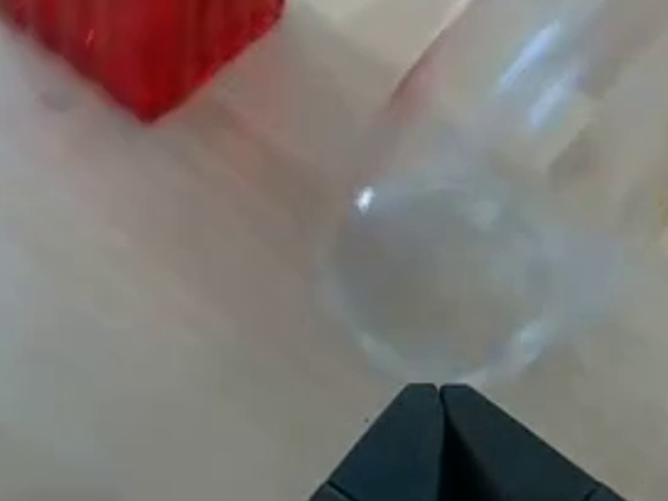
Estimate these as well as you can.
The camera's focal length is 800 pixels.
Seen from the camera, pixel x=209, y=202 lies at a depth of 178 millimetres.
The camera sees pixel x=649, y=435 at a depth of 175 millimetres.
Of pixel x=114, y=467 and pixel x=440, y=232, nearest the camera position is pixel x=114, y=467.
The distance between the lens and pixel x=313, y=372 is 165 millimetres.
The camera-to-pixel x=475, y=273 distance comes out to 185 millimetres.
